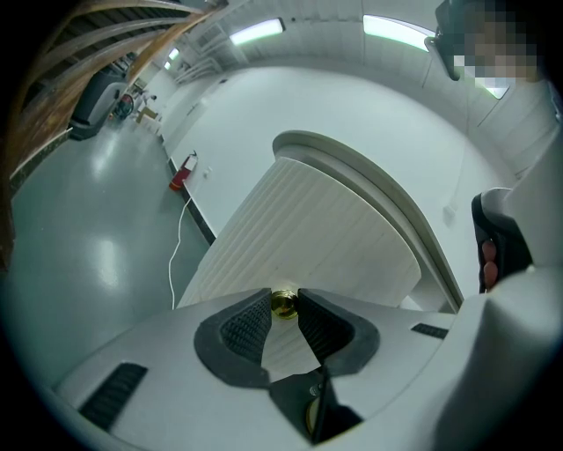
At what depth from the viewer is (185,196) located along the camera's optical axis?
1166mm

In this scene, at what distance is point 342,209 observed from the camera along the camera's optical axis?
10.2 centimetres

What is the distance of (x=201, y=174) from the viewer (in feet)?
3.785

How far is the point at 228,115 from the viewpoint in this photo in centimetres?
122.8

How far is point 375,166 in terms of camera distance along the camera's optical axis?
0.122 meters

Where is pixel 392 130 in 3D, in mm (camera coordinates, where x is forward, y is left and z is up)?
(657, -765, 659)

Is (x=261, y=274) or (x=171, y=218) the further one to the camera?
(x=171, y=218)

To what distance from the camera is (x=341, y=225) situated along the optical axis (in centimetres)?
10.1

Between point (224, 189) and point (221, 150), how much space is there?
474 millimetres

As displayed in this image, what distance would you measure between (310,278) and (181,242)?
96.1cm

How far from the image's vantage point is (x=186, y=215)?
101.1 cm

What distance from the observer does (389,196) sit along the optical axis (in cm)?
12.7

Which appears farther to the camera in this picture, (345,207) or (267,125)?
(267,125)

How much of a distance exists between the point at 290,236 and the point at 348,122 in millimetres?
1103

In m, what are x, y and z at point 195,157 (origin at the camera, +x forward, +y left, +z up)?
(1.117, 0.887, 0.681)

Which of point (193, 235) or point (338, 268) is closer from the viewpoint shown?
point (338, 268)

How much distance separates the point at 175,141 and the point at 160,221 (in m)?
1.846

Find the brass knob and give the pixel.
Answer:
(283, 301)
